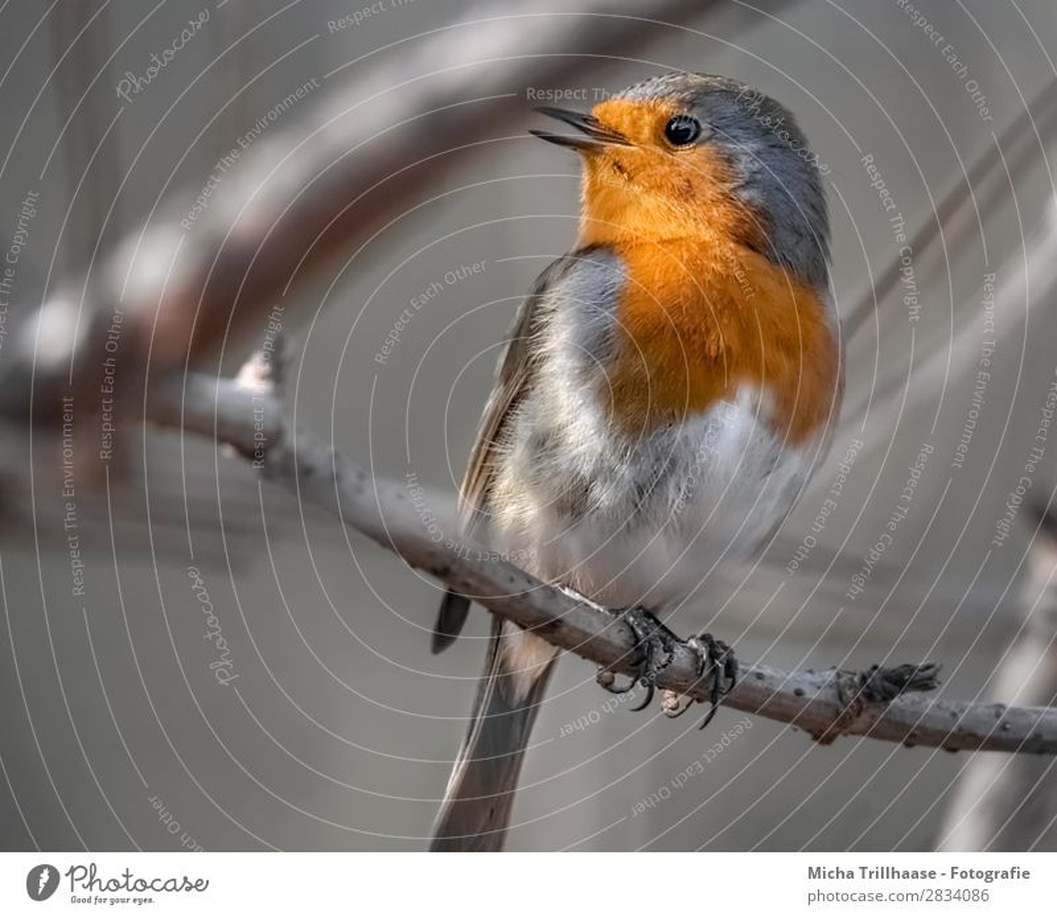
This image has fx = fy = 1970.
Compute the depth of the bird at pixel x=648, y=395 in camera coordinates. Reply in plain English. Its depth is about 31.2 centimetres.
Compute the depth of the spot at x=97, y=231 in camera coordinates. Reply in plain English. Its depth is about 29.1 centimetres.
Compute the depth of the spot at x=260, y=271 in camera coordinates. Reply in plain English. Its depth is about 26.1 centimetres.
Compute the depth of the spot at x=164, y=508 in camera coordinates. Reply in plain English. Its depth is about 29.6 centimetres.
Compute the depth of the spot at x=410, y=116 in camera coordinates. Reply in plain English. Its depth is about 28.1 centimetres.
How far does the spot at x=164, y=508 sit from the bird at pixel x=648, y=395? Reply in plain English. Around 7.8 centimetres.
